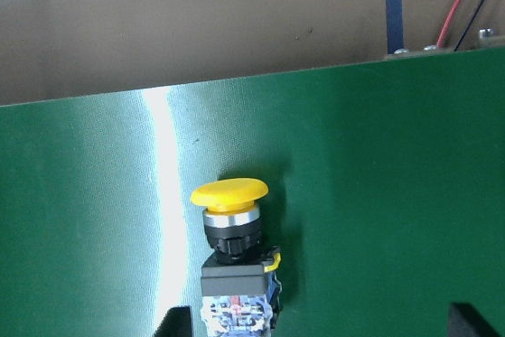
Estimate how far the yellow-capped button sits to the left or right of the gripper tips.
It's 4.1 cm to the left.

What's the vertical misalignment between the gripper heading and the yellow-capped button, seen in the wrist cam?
Target offset 3.6 cm up.

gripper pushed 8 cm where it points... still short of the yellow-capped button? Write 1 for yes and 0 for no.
0

